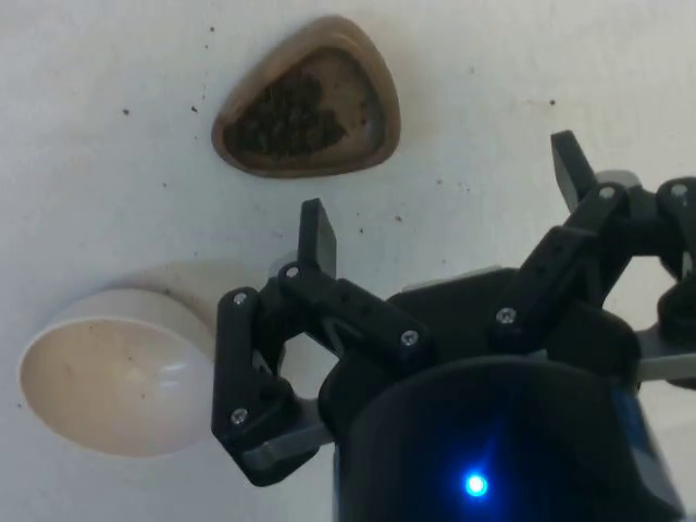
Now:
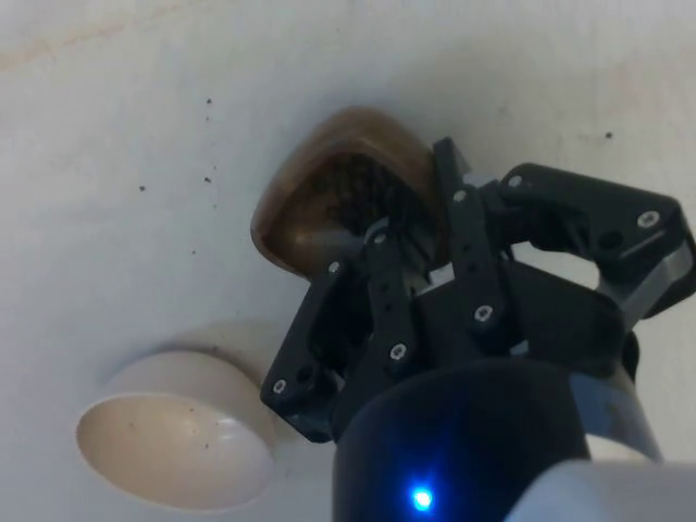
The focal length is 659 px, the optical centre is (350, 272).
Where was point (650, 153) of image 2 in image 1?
[583, 122]
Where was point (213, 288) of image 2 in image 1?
[177, 225]
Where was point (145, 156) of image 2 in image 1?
[135, 80]
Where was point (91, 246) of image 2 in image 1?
[59, 171]
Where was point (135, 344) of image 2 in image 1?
[82, 282]
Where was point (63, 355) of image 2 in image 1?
[0, 291]
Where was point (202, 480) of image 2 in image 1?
[137, 427]
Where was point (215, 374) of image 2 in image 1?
[173, 309]
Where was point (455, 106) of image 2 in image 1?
[432, 61]
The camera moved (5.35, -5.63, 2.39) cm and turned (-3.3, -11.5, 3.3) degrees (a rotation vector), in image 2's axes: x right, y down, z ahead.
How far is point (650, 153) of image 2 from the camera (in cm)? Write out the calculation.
Same point in image 1: (583, 122)
Lens distortion: small
Corrected for the turn = (583, 122) rotated by (3.3, 11.5, -3.3) degrees = (739, 45)
Parallax in y = 45 - 153 = -108 px
Pixels from centre = 45 - 272 = -227 px
Depth = (focal length * move down - pixels from centre * move ahead) / parallax = (659 * (-5.63) - (-227) * 2.39) / (-108) = (-3710.17 - (-542.53)) / (-108) = -3167.64 / (-108) = 29.3 cm
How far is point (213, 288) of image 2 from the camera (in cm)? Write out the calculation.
Same point in image 1: (177, 225)
Lens distortion: small
Corrected for the turn = (177, 225) rotated by (3.3, 11.5, -3.3) degrees = (309, 195)
Parallax in x = 309 - 213 = 96 px
Pixels from centre = 309 - 350 = -41 px
Depth = (focal length * move right - pixels from centre * move ahead) / parallax = (659 * 5.35 - (-41) * 2.39) / 96 = (3525.65 - (-97.99)) / 96 = 3623.64 / 96 = 37.7 cm
